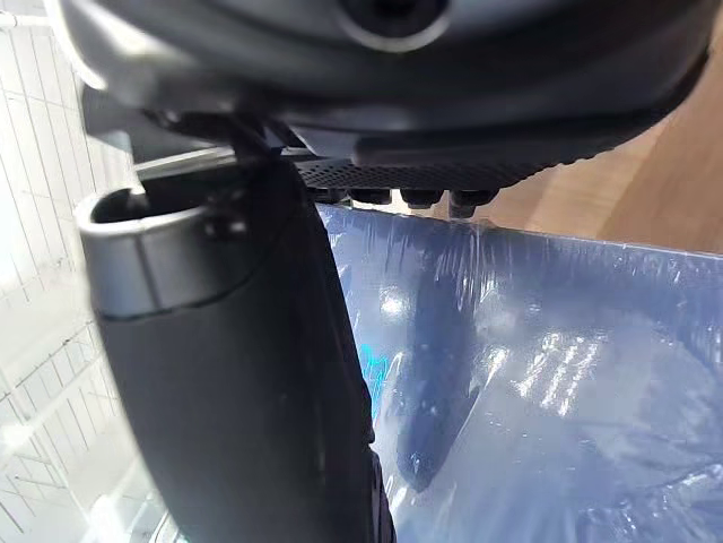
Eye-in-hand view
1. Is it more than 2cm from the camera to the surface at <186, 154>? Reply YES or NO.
YES
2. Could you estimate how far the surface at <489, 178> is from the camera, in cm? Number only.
8.7
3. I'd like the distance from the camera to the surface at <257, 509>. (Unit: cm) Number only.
6.7
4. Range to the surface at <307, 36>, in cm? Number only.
4.6
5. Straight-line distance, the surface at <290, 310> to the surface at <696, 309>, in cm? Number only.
16.3
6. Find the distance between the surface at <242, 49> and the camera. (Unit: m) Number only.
0.047
